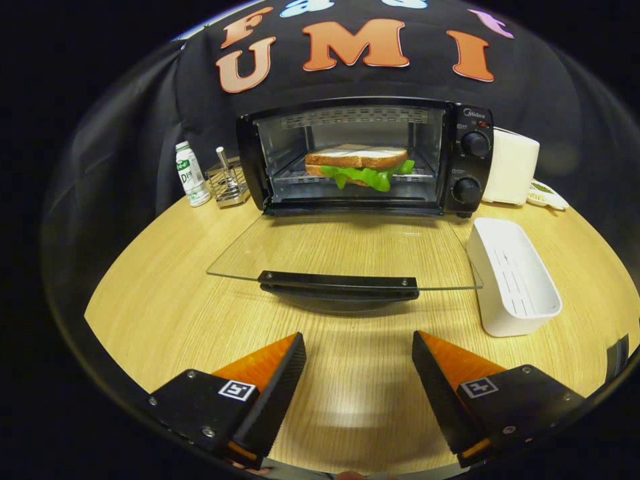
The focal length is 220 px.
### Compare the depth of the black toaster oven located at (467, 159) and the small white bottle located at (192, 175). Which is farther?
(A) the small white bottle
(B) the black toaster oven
(A) the small white bottle

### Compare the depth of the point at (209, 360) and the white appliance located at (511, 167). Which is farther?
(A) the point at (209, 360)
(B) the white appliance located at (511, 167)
(B) the white appliance located at (511, 167)

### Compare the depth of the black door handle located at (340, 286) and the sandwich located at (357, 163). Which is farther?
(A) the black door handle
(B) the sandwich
(B) the sandwich

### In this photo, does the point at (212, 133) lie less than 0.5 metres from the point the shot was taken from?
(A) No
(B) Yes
(A) No

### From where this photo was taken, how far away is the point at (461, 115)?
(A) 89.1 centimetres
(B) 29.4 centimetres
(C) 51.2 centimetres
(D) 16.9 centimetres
(D) 16.9 centimetres

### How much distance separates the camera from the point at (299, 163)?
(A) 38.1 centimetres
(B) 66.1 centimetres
(A) 38.1 centimetres

